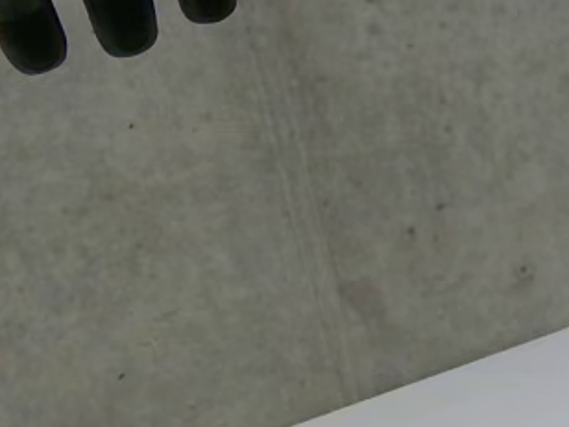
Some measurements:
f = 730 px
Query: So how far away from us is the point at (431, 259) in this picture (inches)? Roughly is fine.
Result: about 29 in
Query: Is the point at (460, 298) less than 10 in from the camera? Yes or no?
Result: no
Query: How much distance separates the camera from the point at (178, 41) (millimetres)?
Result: about 676 mm
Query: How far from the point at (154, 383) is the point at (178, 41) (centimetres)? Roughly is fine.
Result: about 32 cm
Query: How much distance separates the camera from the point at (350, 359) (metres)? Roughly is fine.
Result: about 0.72 m
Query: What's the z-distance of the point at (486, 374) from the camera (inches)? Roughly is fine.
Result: about 28 in
